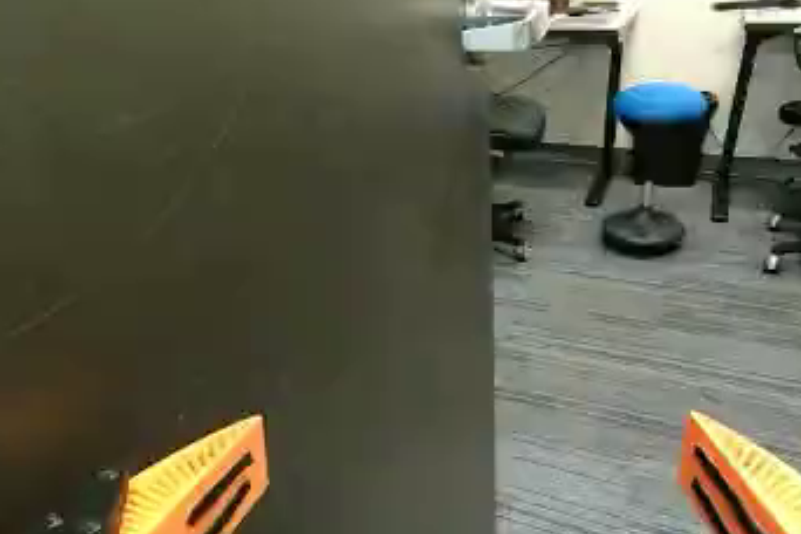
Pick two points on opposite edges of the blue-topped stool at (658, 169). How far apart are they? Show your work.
Actual size ≈ 60.1 cm
Endpoints: (649, 254), (668, 82)
Size in pixels = √((668 − 649)² + (254 − 82)²) = 173 px
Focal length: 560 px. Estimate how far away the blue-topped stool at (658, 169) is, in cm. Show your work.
Depth = focal length × actual size ÷ size in pixels = 560 × 60.1 ÷ 173 = 194.5 cm
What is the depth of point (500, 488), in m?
1.27
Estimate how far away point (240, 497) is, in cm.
16.3
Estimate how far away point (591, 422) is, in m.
1.43
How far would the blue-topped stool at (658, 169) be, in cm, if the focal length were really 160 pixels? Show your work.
Depth = focal length × actual size ÷ size in pixels = 160 × 60.1 ÷ 173 = 55.6 cm
